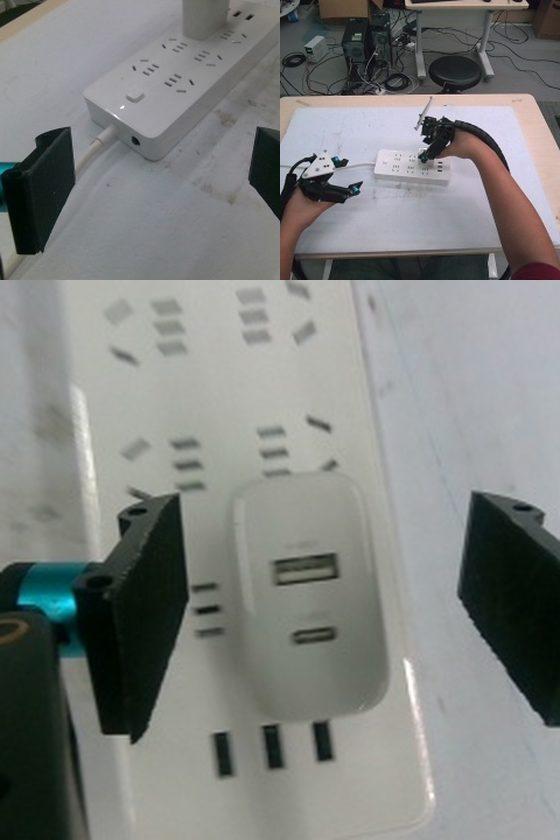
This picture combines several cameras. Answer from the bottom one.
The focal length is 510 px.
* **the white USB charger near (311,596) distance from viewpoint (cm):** 13.8
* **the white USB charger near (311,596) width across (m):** 0.038
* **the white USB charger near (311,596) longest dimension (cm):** 6.6
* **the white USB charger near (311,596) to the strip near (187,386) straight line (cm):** 6.9
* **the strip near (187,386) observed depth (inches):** 5.7
